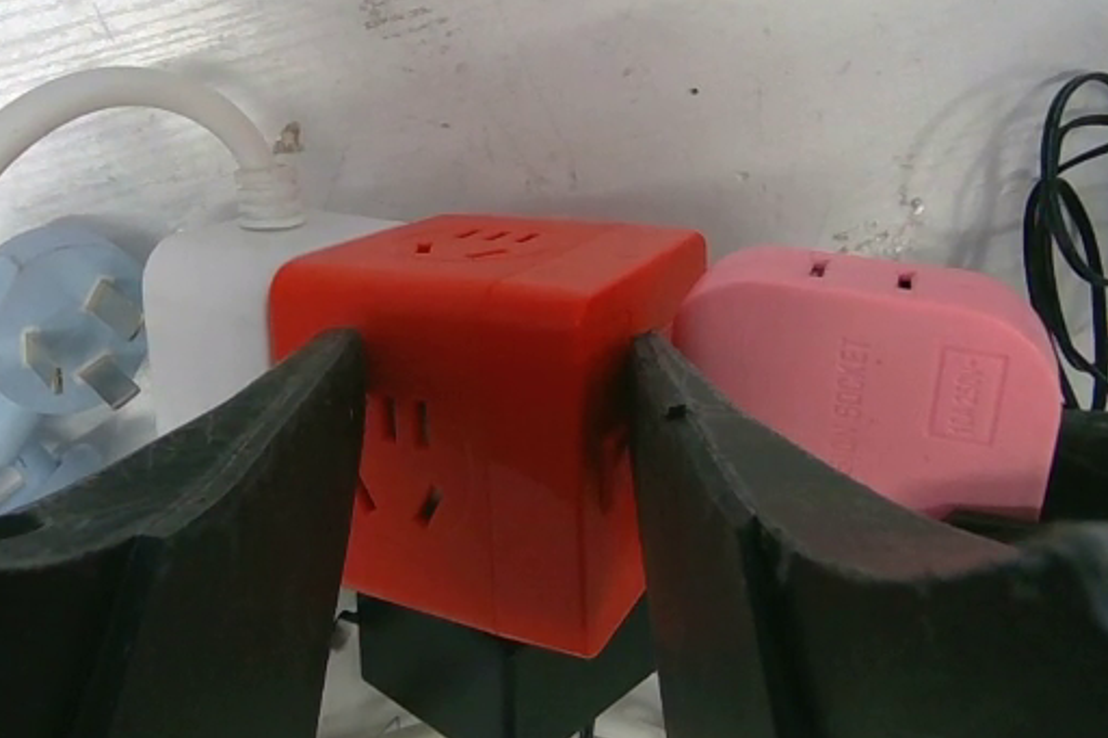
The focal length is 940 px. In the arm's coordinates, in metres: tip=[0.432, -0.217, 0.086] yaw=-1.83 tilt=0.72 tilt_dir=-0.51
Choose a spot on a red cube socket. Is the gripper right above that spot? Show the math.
Red cube socket: pixel (500, 306)
Spot straight below the gripper: (493, 347)
Error right in the picture ≈ 0.000 m
Error up in the picture ≈ 0.009 m
Picture right, in the arm's axes = (cos(yaw), sin(yaw)) = (cos(-1.83), sin(-1.83)) = (-0.256, -0.967)
Picture up, in the arm's axes = (-sin(yaw), cos(yaw)) = (0.967, -0.256)
Move = error right × picture right + error up × picture up = 0.000 × (-0.256, -0.967) + 0.009 × (0.967, -0.256) = (0.009, -0.002) m
Goal = tip + move = (0.432, -0.217) + (0.009, -0.002) = (0.441, -0.219) m
Length of the move = √(0.009² + (-0.002)²) = 0.009 m
Lined up (within 0.02 m)? 0.009 < 0.02, so yes
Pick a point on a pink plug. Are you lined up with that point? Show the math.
Pink plug: pixel (884, 358)
Spot straight below the gripper: (493, 347)
Error right in the picture ≈ 0.057 m
Error up in the picture ≈ 0.001 m
Picture right, in the arm's axes = (cos(yaw), sin(yaw)) = (cos(-1.83), sin(-1.83)) = (-0.256, -0.967)
Picture up, in the arm's axes = (-sin(yaw), cos(yaw)) = (0.967, -0.256)
Move = error right × picture right + error up × picture up = 0.057 × (-0.256, -0.967) + 0.001 × (0.967, -0.256) = (-0.014, -0.055) m
Goal = tip + move = (0.432, -0.217) + (-0.014, -0.055) = (0.418, -0.272) m
Length of the move = √((-0.014)² + (-0.055)²) = 0.057 m
Lined up (within 0.02 m)? 0.057 ≥ 0.02, so no
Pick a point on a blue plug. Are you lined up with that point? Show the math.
Blue plug: pixel (48, 317)
Spot straight below the gripper: (493, 347)
Error right in the picture ≈ -0.080 m
Error up in the picture ≈ -0.004 m
Picture right, in the arm's axes = (cos(yaw), sin(yaw)) = (cos(-1.83), sin(-1.83)) = (-0.256, -0.967)
Picture up, in the arm's axes = (-sin(yaw), cos(yaw)) = (0.967, -0.256)
Move = error right × picture right + error up × picture up = -0.080 × (-0.256, -0.967) + (-0.004) × (0.967, -0.256) = (0.017, 0.078) m
Goal = tip + move = (0.432, -0.217) + (0.017, 0.078) = (0.449, -0.139) m
Length of the move = √(0.017² + 0.078²) = 0.080 m
Lined up (within 0.02 m)? 0.080 ≥ 0.02, so no
